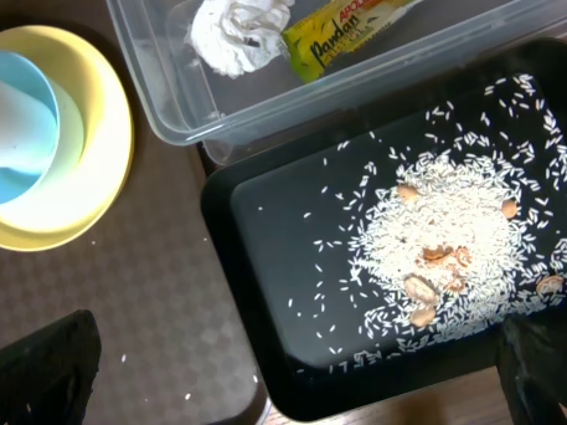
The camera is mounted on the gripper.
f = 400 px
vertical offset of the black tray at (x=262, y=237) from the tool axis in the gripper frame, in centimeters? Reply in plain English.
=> In the gripper's frame, the vertical correction needed to align with the black tray at (x=262, y=237) is 8.9 cm down.
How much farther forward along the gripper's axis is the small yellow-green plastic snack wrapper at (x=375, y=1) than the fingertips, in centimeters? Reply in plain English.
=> For the fingertips to be even with the small yellow-green plastic snack wrapper at (x=375, y=1), the arm must advance 25.1 cm.
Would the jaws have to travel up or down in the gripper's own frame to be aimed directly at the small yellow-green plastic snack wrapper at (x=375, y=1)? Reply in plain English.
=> In the gripper's own frame, the vertical direction toward the small yellow-green plastic snack wrapper at (x=375, y=1) is up.
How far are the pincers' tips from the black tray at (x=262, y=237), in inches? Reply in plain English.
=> Straight-line range from the fingertips to the black tray at (x=262, y=237): 8.9 in.
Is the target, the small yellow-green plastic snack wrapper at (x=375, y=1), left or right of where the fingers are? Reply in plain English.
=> Relative to the end effector, the small yellow-green plastic snack wrapper at (x=375, y=1) falls on the right.
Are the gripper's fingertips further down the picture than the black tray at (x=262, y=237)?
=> Yes.
